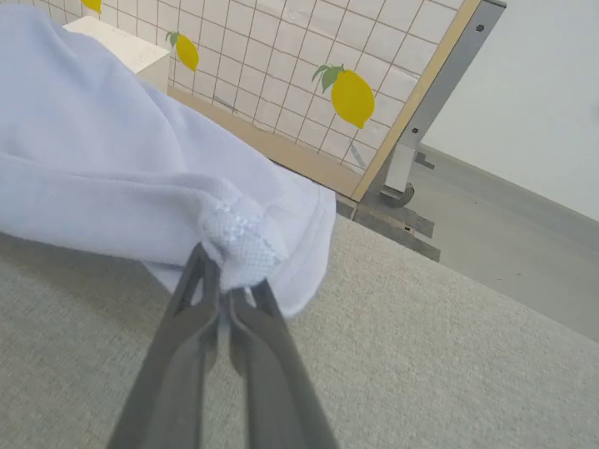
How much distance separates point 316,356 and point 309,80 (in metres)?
0.598

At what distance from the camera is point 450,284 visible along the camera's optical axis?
0.296 m

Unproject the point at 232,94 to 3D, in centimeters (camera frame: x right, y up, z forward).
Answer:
(-13.1, 25.7, 79.6)

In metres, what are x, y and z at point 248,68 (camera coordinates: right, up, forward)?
(-0.093, 0.288, 0.750)

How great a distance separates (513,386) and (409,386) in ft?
0.215

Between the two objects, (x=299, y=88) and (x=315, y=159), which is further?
(x=315, y=159)

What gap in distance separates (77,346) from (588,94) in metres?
0.882

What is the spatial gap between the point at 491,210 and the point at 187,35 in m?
0.711

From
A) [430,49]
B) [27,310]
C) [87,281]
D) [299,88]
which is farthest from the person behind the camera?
[299,88]

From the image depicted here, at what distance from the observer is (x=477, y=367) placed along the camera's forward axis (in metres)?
0.257

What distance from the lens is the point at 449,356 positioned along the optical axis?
0.839 feet

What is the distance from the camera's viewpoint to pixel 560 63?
76.4 centimetres

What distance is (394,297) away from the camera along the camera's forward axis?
10.69 inches

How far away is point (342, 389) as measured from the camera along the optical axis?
0.217 meters

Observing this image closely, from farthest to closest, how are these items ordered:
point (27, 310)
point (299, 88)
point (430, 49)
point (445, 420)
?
point (299, 88) → point (430, 49) → point (445, 420) → point (27, 310)

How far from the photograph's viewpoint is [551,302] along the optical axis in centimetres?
82.2

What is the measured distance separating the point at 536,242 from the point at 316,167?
0.454m

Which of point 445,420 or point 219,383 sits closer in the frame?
point 219,383

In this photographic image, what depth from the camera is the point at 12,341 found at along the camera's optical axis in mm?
170

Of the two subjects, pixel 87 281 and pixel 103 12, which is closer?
pixel 87 281

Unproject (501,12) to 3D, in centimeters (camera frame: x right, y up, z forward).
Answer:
(31.9, 34.1, 72.5)

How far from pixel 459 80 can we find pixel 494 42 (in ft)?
0.259

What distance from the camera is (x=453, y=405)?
0.770 feet
